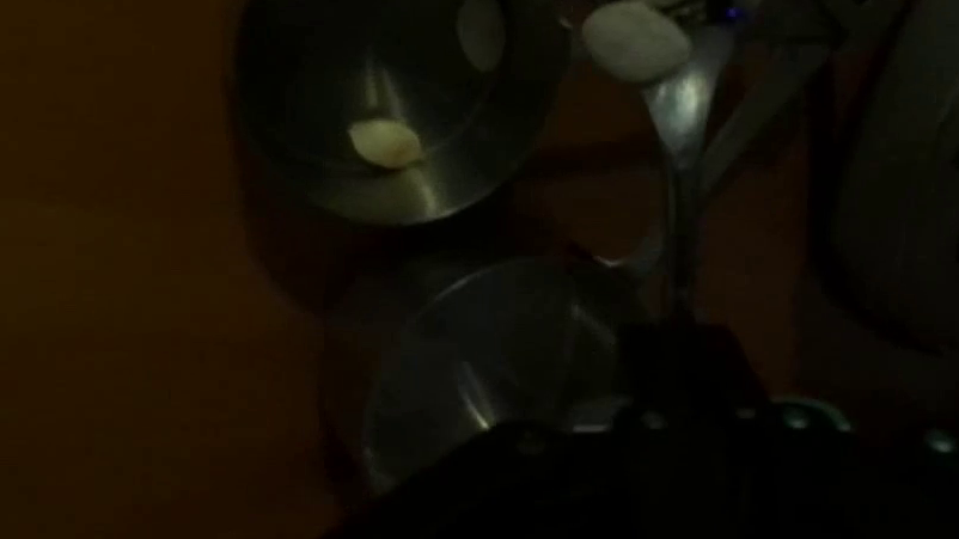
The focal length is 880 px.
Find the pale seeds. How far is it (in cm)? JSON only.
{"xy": [637, 42], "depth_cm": 13.8}
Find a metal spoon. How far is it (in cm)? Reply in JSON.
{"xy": [683, 108], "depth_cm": 14.4}
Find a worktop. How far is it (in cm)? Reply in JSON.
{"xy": [49, 193], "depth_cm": 20.5}
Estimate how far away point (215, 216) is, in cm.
22.2
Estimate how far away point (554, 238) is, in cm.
25.8
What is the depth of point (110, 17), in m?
0.193
